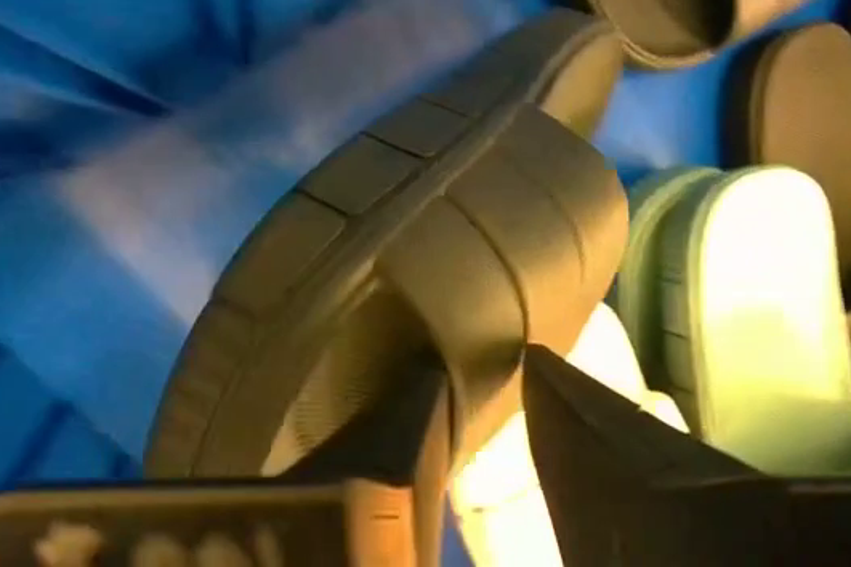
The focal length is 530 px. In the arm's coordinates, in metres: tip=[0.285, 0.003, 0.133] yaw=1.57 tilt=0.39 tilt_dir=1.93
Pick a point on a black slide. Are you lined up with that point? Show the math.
Black slide: pixel (417, 295)
Where the gripper would land: (498, 364)
Error right in the image ≈ -0.020 m
Error up in the image ≈ 0.018 m
Image right, in the arm's axes = (cos(yaw), sin(yaw)) = (cos(1.57), sin(1.57)) = (0.001, 1.000)
Image up, in the arm's axes = (-sin(yaw), cos(yaw)) = (-1.000, 0.001)
Move = error right × image right + error up × image up = -0.020 × (0.001, 1.000) + 0.018 × (-1.000, 0.001) = (-0.018, -0.020) m
Target = tip + move = (0.285, 0.003) + (-0.018, -0.020) = (0.267, -0.017) m
Distance to move = √((-0.018)² + (-0.020)²) = 0.027 m
Lined up (within 0.02 m)? 0.027 ≥ 0.02, so no
